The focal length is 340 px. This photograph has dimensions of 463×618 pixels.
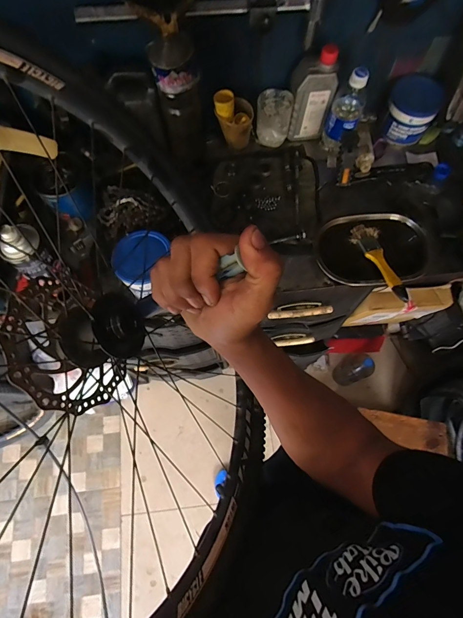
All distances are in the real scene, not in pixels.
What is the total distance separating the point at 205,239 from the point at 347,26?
2.060ft

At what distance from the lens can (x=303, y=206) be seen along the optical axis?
0.70 metres

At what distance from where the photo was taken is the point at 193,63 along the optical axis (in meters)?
0.56

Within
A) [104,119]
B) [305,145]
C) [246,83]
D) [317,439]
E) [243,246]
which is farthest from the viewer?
[305,145]

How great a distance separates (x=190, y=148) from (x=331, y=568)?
0.69 metres

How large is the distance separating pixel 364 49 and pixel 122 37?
0.45 m

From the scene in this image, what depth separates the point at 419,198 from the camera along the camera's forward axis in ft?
2.34

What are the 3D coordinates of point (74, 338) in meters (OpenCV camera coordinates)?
(-0.161, 0.030, 0.350)

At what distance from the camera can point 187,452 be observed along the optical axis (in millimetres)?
1345

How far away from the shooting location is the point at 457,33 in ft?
2.06

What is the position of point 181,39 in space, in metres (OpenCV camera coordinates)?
(-0.079, -0.423, 0.537)

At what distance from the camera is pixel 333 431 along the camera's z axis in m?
0.35

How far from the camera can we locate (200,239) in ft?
0.79

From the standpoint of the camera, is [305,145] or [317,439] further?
[305,145]

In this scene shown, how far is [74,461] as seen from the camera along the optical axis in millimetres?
1348

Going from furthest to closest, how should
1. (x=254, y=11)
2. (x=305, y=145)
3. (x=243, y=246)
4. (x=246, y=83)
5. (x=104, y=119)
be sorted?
(x=305, y=145)
(x=246, y=83)
(x=254, y=11)
(x=104, y=119)
(x=243, y=246)

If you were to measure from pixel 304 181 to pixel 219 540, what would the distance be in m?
0.65

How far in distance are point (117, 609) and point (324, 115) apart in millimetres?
1617

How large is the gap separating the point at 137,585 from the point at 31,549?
1.382 feet

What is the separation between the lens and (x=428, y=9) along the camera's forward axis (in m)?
0.58

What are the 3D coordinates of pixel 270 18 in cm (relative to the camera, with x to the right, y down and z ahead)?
(6.1, -45.9, 54.0)

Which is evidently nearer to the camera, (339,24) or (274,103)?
(339,24)

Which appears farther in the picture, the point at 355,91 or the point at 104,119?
the point at 355,91
